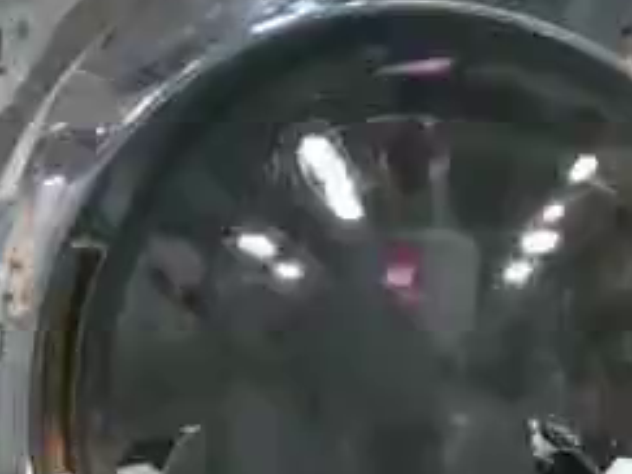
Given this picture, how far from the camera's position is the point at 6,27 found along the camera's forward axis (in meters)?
0.60

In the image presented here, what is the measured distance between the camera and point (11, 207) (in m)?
0.54

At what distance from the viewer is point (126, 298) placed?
56.4 centimetres

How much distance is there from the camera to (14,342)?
20.76 inches

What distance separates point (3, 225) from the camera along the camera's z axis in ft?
1.78
